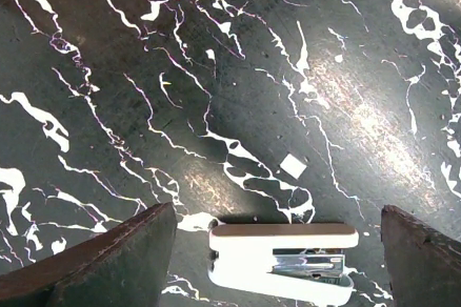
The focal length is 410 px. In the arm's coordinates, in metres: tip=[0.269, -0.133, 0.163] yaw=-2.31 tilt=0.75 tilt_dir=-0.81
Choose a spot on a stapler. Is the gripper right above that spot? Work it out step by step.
Stapler: at (294, 261)
Where the gripper would land: (262, 161)
Offset right in the picture ≈ 0.022 m
Offset up in the picture ≈ -0.068 m
Picture right, in the arm's axes = (cos(yaw), sin(yaw)) = (cos(-2.31), sin(-2.31)) = (-0.674, -0.739)
Picture up, in the arm's axes = (-sin(yaw), cos(yaw)) = (0.739, -0.674)
Move = offset right * picture right + offset up * picture up = 0.022 * (-0.674, -0.739) + (-0.068) * (0.739, -0.674) = (-0.065, 0.030) m
Target = tip + move = (0.269, -0.133) + (-0.065, 0.030) = (0.204, -0.103) m
Distance to move = sqrt((-0.065)^2 + 0.030^2) = 0.072 m
Lined up (within 0.02 m)? 0.072 >= 0.02, so no
